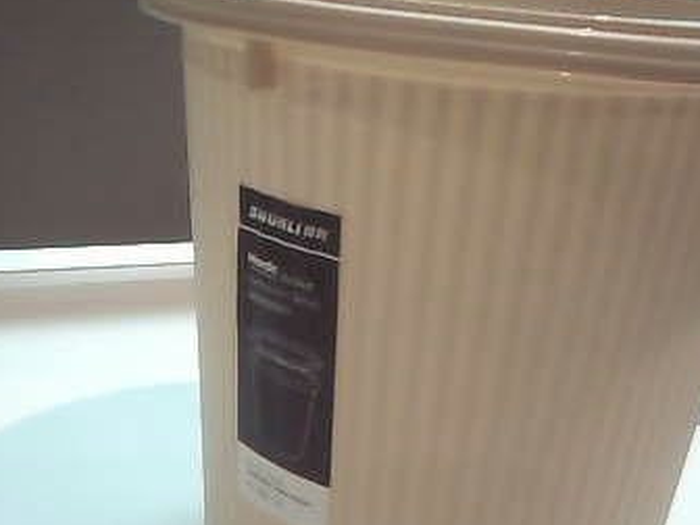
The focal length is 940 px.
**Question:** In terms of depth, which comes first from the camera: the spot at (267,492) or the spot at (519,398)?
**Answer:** the spot at (519,398)

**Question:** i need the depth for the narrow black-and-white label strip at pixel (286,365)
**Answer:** 0.310 m

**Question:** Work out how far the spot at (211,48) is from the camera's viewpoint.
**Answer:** 0.290 m

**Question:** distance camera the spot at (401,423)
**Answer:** 0.298 m

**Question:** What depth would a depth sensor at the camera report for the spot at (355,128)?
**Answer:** 0.267 m

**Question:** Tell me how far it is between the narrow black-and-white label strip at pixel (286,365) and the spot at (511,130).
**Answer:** 0.110 m

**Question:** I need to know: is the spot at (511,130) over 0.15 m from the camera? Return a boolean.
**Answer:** true

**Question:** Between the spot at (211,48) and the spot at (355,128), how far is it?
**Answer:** 0.057 m

